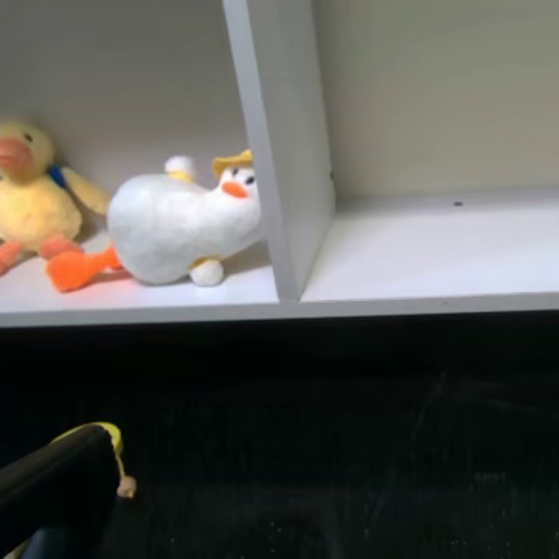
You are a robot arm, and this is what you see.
(1) Before grasping the white goose plush @ (180,225), does the gripper need to go left? Return a boolean.
Solution: true
(2) Tell me the sideways offset of the yellow duck plush @ (14,197) relative to the end effector.
Solution: 28.6 centimeters left
(3) How far past the fingertips, in the pointing direction, is the yellow duck plush @ (14,197)?
Solution: approximately 31.8 centimeters
(4) Estimate the distance between the camera and the white goose plush @ (180,225).
Solution: approximately 33.9 centimeters
